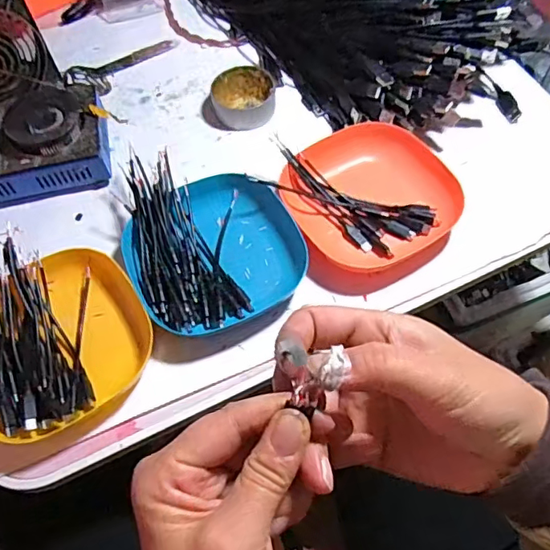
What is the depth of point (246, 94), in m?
0.531
